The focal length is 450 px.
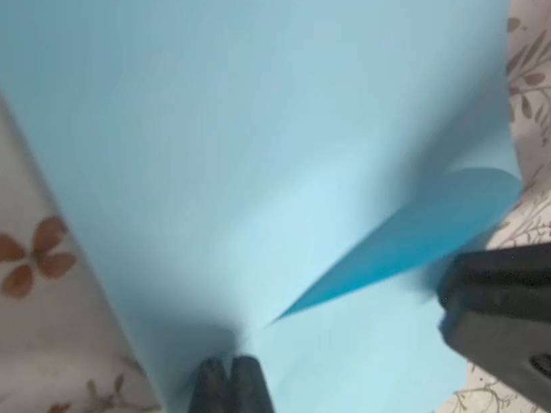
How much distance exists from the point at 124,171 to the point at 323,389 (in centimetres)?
9.0

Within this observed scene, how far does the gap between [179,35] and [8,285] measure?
42 mm

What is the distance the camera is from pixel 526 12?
0.103 m

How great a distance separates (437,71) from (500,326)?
0.160 feet

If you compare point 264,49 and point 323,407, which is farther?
point 323,407

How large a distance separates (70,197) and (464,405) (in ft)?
0.628

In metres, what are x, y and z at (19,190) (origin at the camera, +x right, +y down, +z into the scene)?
(-0.035, -0.002, 0.059)

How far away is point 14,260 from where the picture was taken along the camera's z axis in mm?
64

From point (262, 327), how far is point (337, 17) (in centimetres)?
6.3

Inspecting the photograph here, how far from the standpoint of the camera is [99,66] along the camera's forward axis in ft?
0.184

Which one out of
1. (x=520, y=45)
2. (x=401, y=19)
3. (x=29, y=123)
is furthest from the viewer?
(x=520, y=45)

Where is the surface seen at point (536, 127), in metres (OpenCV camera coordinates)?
(0.072, -0.022, 0.131)

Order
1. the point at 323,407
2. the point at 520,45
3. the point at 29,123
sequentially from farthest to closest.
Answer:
the point at 323,407, the point at 520,45, the point at 29,123

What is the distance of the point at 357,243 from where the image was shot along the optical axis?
10.9 centimetres

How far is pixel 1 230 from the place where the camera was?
0.061 m

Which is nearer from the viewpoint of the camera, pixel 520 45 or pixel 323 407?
pixel 520 45

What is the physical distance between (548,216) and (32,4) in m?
0.169

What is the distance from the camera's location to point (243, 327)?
10.0 centimetres

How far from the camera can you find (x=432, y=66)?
0.094 metres

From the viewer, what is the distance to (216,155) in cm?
7.4

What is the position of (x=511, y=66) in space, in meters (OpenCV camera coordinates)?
(0.056, -0.032, 0.110)

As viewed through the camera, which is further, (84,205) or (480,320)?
(480,320)

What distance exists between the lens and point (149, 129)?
0.065 m
